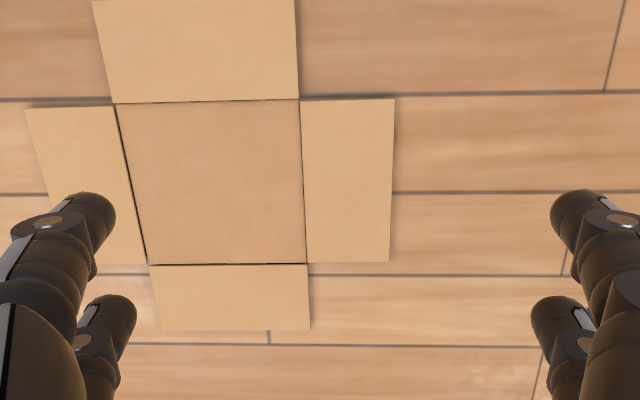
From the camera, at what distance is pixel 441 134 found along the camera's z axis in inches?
16.08

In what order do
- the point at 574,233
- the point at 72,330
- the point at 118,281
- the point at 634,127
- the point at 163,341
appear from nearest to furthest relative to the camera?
1. the point at 72,330
2. the point at 574,233
3. the point at 634,127
4. the point at 118,281
5. the point at 163,341

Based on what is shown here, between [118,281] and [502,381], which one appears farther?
[502,381]

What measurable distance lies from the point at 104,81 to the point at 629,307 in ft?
1.45

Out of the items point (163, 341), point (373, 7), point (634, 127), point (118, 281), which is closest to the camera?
point (373, 7)

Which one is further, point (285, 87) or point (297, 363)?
point (297, 363)

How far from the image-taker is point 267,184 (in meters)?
0.43

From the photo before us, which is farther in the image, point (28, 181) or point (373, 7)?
point (28, 181)

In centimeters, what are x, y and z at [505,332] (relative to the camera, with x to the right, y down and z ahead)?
(22.0, 15.7, 49.5)

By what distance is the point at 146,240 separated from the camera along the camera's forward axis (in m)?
0.46

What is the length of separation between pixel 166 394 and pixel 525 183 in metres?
0.51

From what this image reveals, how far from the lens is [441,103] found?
397 mm

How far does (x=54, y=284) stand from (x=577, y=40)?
43.5cm

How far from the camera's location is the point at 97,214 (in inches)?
4.69

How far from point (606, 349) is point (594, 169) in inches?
16.74

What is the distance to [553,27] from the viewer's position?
369 mm

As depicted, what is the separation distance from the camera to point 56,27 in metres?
0.38

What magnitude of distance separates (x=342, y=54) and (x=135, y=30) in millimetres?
187

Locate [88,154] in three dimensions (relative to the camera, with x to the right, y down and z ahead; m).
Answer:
(-0.233, -0.046, 0.420)

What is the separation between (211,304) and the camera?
484mm

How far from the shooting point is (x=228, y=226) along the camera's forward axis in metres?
0.45

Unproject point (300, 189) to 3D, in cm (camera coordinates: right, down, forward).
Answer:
(-2.0, -1.1, 42.9)

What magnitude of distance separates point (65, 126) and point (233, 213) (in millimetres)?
183
